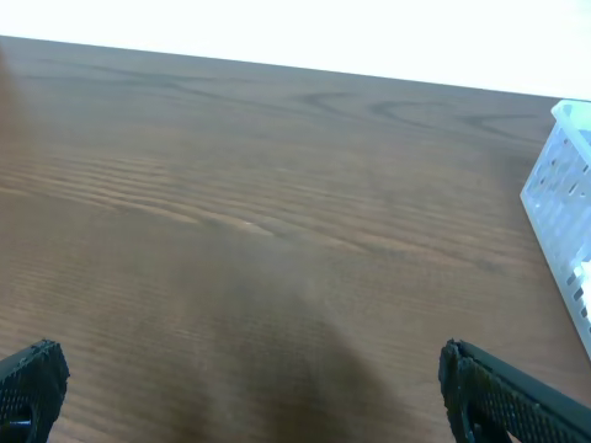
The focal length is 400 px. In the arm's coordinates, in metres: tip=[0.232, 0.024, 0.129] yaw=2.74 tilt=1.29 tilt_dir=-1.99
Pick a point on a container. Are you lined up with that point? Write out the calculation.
Container: pixel (581, 190)
Going straight down, the gripper lands: below the image
Offset right in the image ≈ 0.237 m
Offset up in the image ≈ 0.173 m
Image right, in the arm's axes = (cos(yaw), sin(yaw)) = (cos(2.74), sin(2.74)) = (-0.920, 0.391)
Image up, in the arm's axes = (-sin(yaw), cos(yaw)) = (-0.391, -0.920)
Move = offset right × image right + offset up × image up = 0.237 × (-0.920, 0.391) + 0.173 × (-0.391, -0.920) = (-0.286, -0.066) m
Target = tip + move = (0.232, 0.024) + (-0.286, -0.066) = (-0.054, -0.042) m
Length of the move = √((-0.286)² + (-0.066)²) = 0.294 m
Lined up (within 0.02 m)? 0.294 ≥ 0.02, so no
